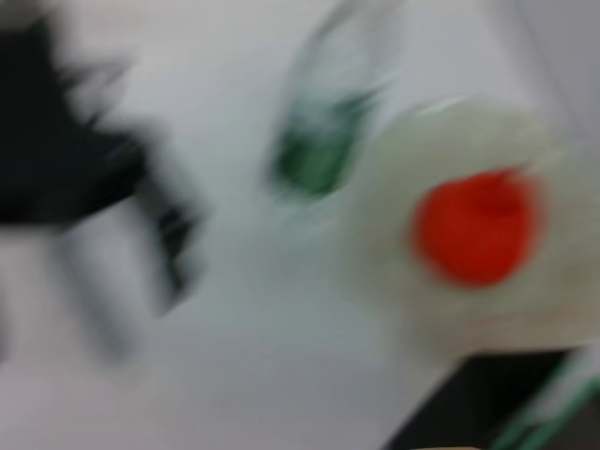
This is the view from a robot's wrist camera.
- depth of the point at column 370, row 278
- 38.5 centimetres
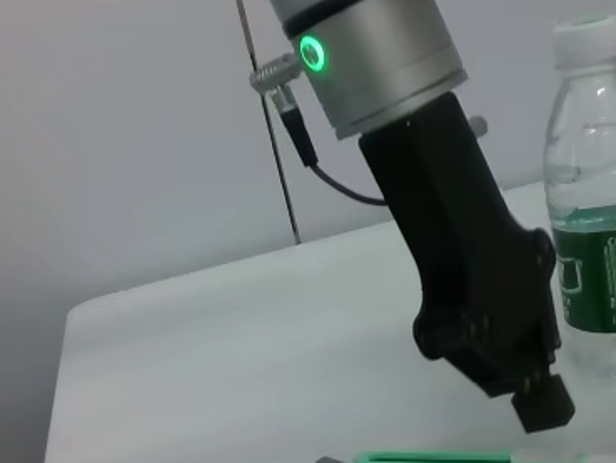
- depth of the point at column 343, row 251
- 83.1 centimetres
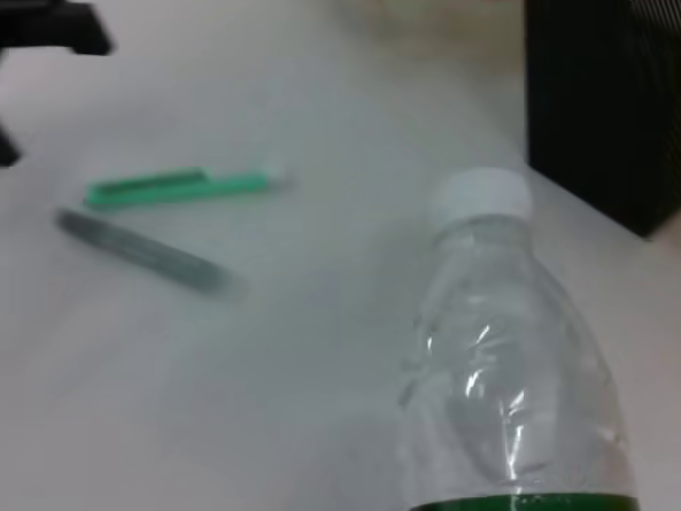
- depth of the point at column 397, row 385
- 30.4 centimetres
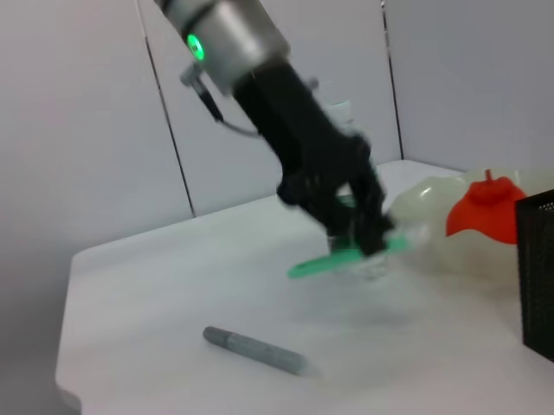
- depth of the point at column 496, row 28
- 67.1 centimetres
